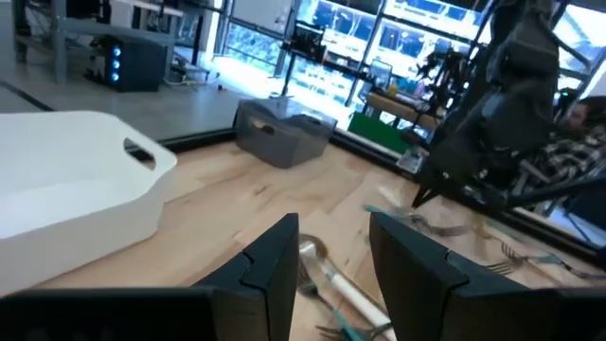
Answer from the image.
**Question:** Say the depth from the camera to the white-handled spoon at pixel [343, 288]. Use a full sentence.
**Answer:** The white-handled spoon at pixel [343, 288] is at a depth of 32 centimetres.

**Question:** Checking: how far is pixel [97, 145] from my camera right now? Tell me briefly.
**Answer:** Pixel [97, 145] is at a depth of 34 centimetres.

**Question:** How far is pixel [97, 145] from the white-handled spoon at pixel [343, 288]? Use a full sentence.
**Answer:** The segment joining pixel [97, 145] and the white-handled spoon at pixel [343, 288] has a length of 31 centimetres.

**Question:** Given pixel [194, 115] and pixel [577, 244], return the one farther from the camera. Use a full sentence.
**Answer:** In terms of distance to the camera, between pixel [194, 115] and pixel [577, 244] the larger belongs to pixel [194, 115].

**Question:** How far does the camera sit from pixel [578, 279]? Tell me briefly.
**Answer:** Pixel [578, 279] sits 51 centimetres from the camera.

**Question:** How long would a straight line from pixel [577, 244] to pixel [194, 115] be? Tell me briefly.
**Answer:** From pixel [577, 244] to pixel [194, 115] it is 299 centimetres.

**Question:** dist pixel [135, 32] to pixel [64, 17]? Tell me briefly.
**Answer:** distance from pixel [135, 32] to pixel [64, 17] is roughly 63 centimetres

